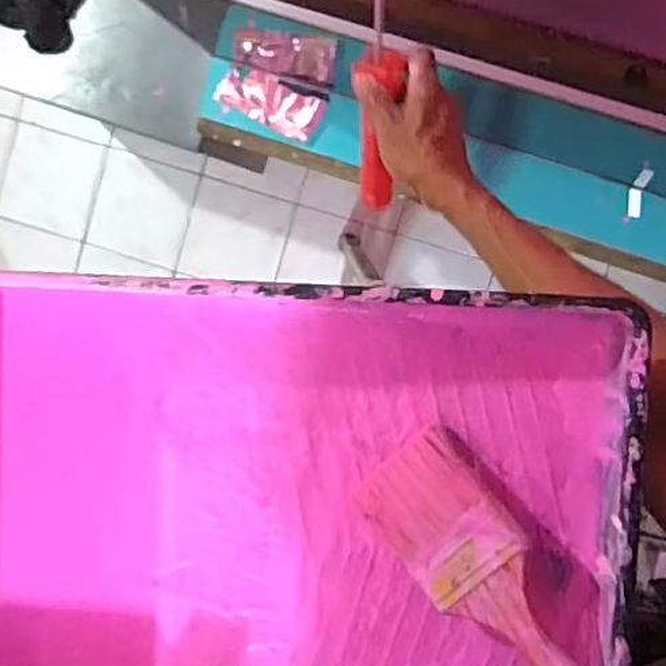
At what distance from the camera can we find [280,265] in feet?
7.851

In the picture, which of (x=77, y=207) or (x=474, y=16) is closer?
(x=474, y=16)

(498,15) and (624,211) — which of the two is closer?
(498,15)

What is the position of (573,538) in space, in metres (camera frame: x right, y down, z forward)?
(0.121, 0.102, 0.390)

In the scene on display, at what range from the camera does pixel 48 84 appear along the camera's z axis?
176.3 cm

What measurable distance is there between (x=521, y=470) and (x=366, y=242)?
2000 millimetres

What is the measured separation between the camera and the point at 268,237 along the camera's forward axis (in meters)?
2.407

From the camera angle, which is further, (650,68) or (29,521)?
(650,68)

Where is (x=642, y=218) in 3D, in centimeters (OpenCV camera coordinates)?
(61.8, -23.1, 149.7)

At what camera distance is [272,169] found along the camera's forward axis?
93.23 inches

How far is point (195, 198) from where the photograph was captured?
244.1 centimetres

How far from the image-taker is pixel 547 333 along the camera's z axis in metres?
0.377

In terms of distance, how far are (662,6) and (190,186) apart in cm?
159.9

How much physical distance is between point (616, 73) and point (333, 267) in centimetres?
118.4

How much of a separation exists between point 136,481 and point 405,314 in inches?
7.21

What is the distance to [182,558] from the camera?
1.435 feet

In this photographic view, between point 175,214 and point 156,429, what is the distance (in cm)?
212.7

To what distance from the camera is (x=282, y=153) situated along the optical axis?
63.05 inches

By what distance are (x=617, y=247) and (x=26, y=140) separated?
1.947m

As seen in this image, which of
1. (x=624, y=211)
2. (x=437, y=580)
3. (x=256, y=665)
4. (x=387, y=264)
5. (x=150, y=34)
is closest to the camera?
(x=437, y=580)

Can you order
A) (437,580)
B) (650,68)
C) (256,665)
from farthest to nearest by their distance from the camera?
(650,68)
(256,665)
(437,580)

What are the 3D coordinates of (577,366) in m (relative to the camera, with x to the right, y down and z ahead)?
(0.121, 0.016, 0.376)

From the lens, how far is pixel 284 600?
0.427 m
